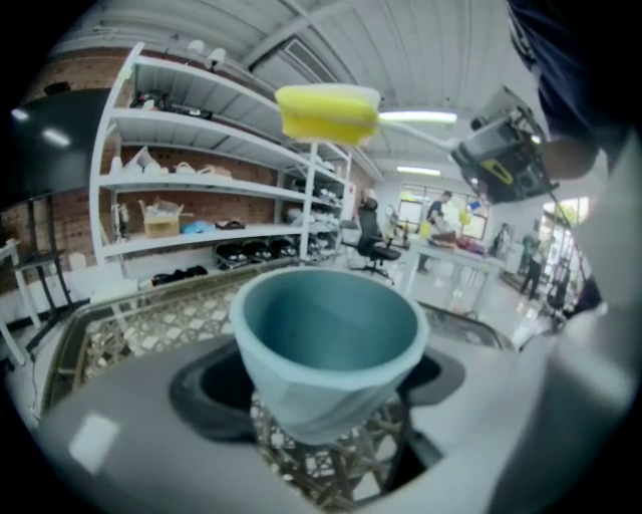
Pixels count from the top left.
Give me the range from the camera to point <379, 134>. Measure in centimeters. Just the number.
267
how far apart the cup @ <327, 331> and point <308, 196>
Measure in centimeters. Just the number.
184
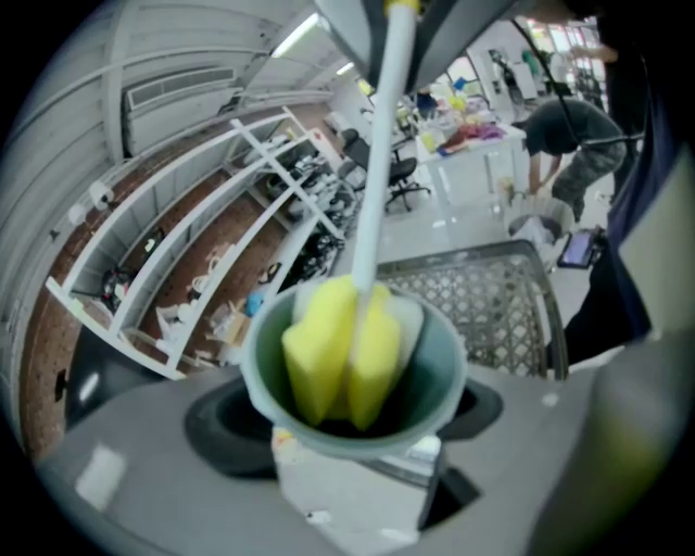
Give me the range from the camera to point <255, 255>. Measure in centimeters. Just the number.
176
how far apart point <388, 275> and point <295, 171>
Measure in centimeters. Just the number.
170
